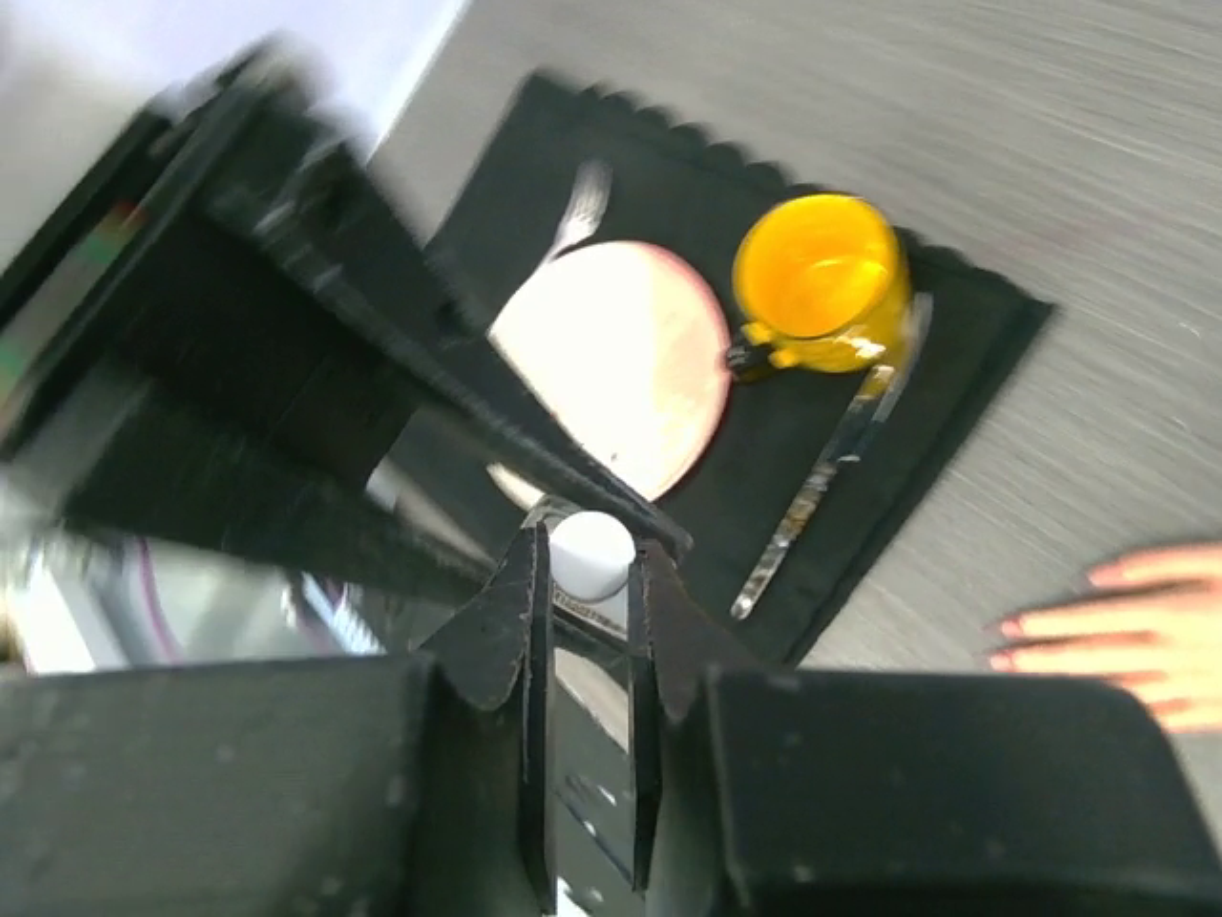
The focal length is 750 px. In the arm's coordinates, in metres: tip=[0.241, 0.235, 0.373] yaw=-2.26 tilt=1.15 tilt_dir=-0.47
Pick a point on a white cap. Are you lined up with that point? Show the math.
White cap: at (596, 572)
Going straight down, the gripper lands at: (867, 603)
Gap right in the picture ≈ 0.004 m
Gap up in the picture ≈ -0.006 m, ignoring height (the point only appears above the landing spot because of the viewpoint)
Picture right, in the arm's axes = (cos(yaw), sin(yaw)) = (cos(-2.26), sin(-2.26)) = (-0.636, -0.772)
Picture up, in the arm's axes = (-sin(yaw), cos(yaw)) = (0.772, -0.636)
Move = gap right × picture right + gap up × picture up = 0.004 × (-0.636, -0.772) + (-0.006) × (0.772, -0.636) = (-0.007, 0.001) m
Target = tip + move = (0.241, 0.235) + (-0.007, 0.001) = (0.234, 0.236) m
Distance to move = √((-0.007)² + 0.001²) = 0.007 m
Lined up (within 0.02 m)? 0.007 < 0.02, so yes
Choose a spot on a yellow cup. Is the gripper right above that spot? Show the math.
Yellow cup: at (821, 272)
Going straight down, the gripper lands at: (867, 603)
Gap right in the picture ≈ -0.010 m
Gap up in the picture ≈ 0.212 m
Picture right, in the arm's axes = (cos(yaw), sin(yaw)) = (cos(-2.26), sin(-2.26)) = (-0.636, -0.772)
Picture up, in the arm's axes = (-sin(yaw), cos(yaw)) = (0.772, -0.636)
Move = gap right × picture right + gap up × picture up = -0.010 × (-0.636, -0.772) + 0.212 × (0.772, -0.636) = (0.170, -0.127) m
Target = tip + move = (0.241, 0.235) + (0.170, -0.127) = (0.411, 0.108) m
Distance to move = √(0.170² + (-0.127)²) = 0.212 m
Lined up (within 0.02 m)? 0.212 ≥ 0.02, so no
